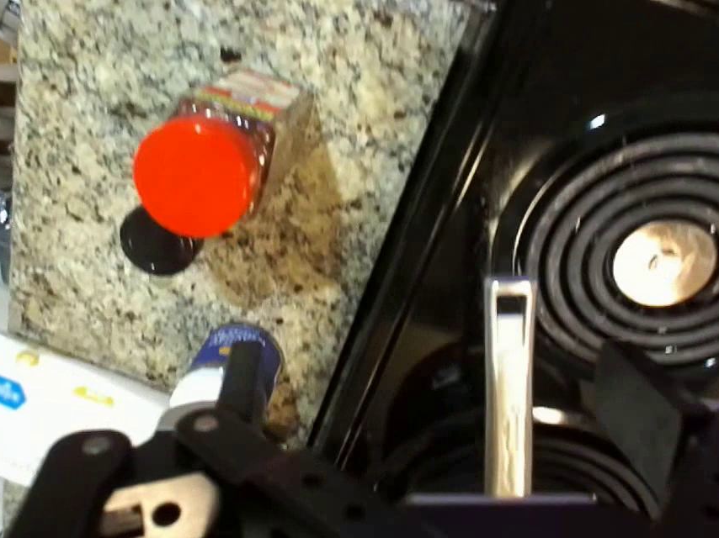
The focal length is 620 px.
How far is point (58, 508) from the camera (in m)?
0.092
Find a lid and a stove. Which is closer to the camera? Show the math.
Lid: at (195, 158), depth ≈ 27.4 cm
Stove: at (629, 177), depth ≈ 33.6 cm
Comparison: 27.4 < 33.6
Answer: lid
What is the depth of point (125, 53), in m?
0.408
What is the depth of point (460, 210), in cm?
36.8
